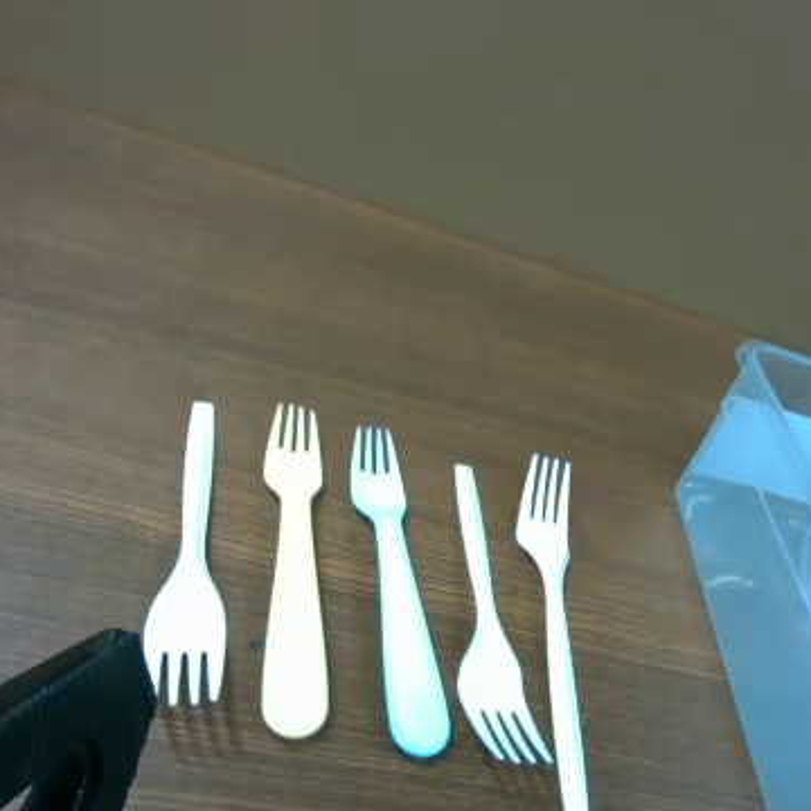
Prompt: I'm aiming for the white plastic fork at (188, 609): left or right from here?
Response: left

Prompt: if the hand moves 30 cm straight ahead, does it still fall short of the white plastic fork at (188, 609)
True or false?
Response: false

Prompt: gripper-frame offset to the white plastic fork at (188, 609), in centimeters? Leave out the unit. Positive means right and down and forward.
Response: -11.2, 10.8, 13.2

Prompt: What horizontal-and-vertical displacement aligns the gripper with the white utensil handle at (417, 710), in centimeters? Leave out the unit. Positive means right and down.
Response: -2.9, 14.0

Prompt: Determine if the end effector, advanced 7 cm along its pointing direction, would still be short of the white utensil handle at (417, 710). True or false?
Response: true

